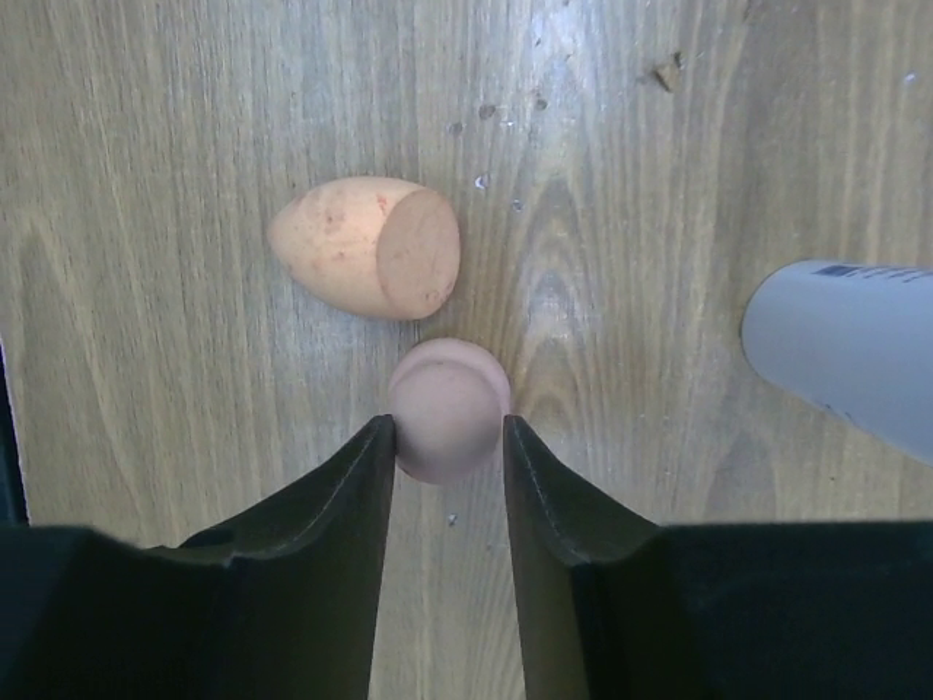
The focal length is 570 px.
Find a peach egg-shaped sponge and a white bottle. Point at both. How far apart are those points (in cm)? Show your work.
Peach egg-shaped sponge: pixel (371, 244), depth ≈ 14.5 cm
White bottle: pixel (834, 331), depth ≈ 14.2 cm
Gap across the image ≈ 11.9 cm
Depth gap = 14.5 - 14.2 = 0.3 cm
Straight-line distance = sqrt(gap across the image^2 + depth gap^2) = sqrt(11.9^2 + 0.3^2) = 11.9 cm
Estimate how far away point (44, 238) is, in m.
0.185
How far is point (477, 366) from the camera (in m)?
0.165
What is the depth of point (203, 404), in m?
0.196
